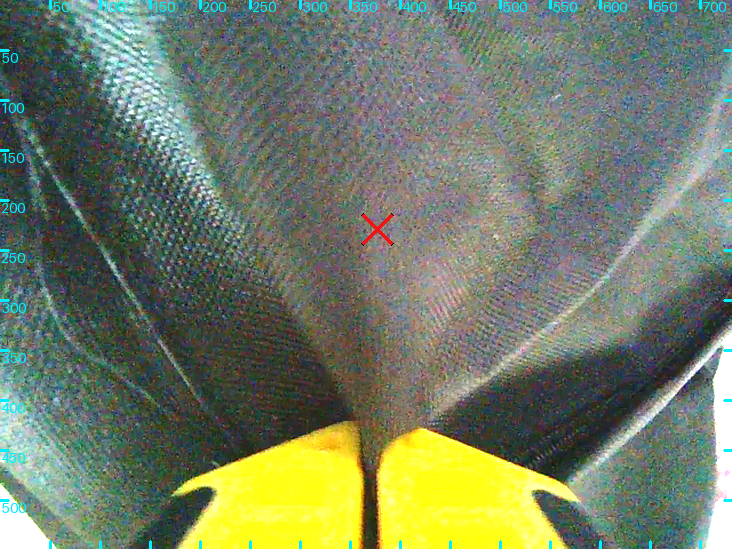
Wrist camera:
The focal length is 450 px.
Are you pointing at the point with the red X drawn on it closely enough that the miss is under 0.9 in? No.
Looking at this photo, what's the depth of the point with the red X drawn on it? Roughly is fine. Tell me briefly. Depth: 3 in.
